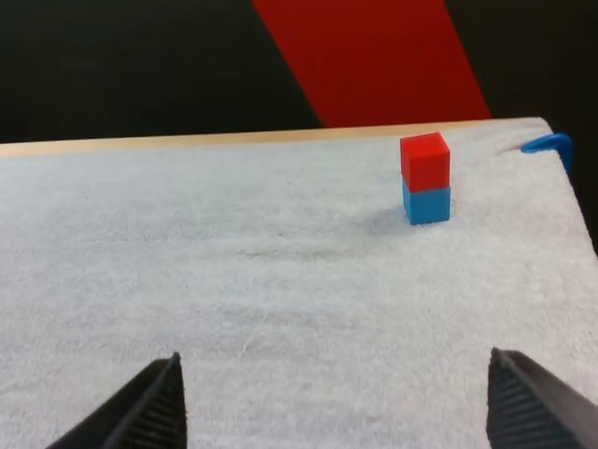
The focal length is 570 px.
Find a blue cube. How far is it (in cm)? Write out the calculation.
Position in the image: (426, 206)
Edge pixels: (404, 202), (449, 202)
Size in the image = 449 − 404 = 45 px
True size ≈ 4.4 cm
Distance from the camera = focal length × true size / size in the image = 570 × 4.4 / 45 = 55.7 cm
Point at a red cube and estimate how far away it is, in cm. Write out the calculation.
Position in the image: (424, 153)
Edge pixels: (421, 136), (429, 189)
Size in the image = √((429 − 421)² + (189 − 136)²) = 54 px
True size ≈ 5.2 cm
Distance from the camera = focal length × true size / size in the image = 570 × 5.2 / 54 = 54.9 cm
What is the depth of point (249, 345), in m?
0.469
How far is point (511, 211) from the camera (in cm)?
56.7
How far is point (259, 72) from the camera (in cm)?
100.5
